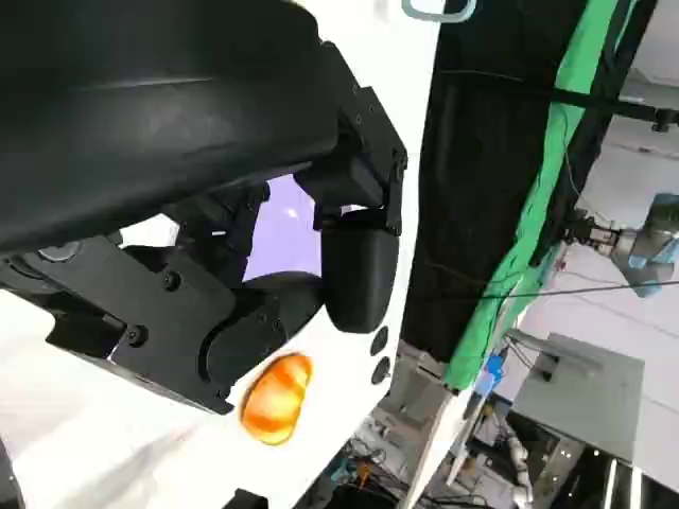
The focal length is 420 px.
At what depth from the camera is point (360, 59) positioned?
0.392 m

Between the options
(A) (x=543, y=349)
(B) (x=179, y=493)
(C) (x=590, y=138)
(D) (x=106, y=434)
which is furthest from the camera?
(A) (x=543, y=349)

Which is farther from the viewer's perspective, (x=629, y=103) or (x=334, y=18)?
(x=629, y=103)

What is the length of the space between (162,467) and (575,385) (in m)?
1.278

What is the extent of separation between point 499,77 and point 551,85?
8.8cm

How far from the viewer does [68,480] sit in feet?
0.953

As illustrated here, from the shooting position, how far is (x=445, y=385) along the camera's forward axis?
1.095m

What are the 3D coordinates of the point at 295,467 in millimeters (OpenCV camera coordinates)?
(-71, 303, 594)

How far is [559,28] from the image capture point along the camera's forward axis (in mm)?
674

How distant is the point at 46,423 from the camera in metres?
0.262

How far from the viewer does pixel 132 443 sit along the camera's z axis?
1.074ft

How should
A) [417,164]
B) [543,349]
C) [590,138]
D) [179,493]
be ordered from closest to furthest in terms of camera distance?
[179,493] < [417,164] < [590,138] < [543,349]

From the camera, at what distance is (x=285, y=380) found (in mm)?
452

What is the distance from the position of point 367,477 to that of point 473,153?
2120mm

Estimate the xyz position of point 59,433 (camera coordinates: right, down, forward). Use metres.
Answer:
(-0.188, 0.117, 0.272)

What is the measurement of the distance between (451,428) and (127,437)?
1.195 m

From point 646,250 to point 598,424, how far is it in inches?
19.82

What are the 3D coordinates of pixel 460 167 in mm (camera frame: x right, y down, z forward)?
(234, -181, 844)

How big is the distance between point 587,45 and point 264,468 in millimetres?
836

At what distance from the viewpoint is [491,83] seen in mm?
740

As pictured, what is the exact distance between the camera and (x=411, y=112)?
19.86 inches

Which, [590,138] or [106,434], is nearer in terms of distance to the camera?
[106,434]

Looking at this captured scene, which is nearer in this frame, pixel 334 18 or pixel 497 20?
pixel 334 18
